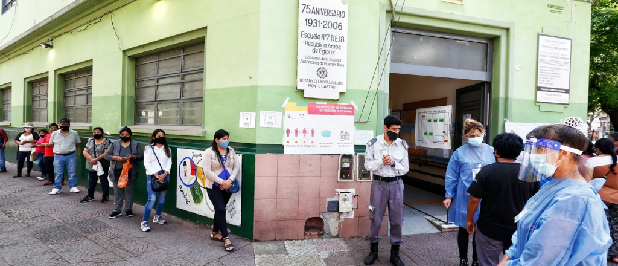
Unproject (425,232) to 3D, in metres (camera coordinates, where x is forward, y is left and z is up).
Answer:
(5.25, -1.95, -1.67)

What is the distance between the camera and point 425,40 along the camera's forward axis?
555 cm

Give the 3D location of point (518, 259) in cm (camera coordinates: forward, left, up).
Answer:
(169, -114, -68)

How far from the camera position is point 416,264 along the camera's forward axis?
161 inches

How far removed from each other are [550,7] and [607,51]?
8199 mm

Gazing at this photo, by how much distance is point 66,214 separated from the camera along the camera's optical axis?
5809 millimetres

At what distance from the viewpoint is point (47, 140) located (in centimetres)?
803

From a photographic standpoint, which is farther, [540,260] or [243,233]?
[243,233]

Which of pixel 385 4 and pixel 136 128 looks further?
pixel 136 128

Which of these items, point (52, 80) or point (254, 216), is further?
point (52, 80)

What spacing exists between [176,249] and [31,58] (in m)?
10.2

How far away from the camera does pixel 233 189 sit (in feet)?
14.6

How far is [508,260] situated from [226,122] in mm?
4121

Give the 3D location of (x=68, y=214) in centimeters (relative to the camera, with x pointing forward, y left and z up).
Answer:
(581, 447, -151)

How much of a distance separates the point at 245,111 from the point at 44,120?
31.8 ft

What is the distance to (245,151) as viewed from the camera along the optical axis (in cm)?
471

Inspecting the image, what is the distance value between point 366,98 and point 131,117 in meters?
5.26

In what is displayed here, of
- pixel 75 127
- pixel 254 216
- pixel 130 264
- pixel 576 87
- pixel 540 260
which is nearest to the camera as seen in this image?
pixel 540 260

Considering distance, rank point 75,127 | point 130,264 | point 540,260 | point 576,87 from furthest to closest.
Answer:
point 75,127, point 576,87, point 130,264, point 540,260

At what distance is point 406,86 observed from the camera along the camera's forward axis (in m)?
8.82

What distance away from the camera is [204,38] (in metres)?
5.47

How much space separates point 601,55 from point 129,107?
15604mm

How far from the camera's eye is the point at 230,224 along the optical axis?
16.1 feet
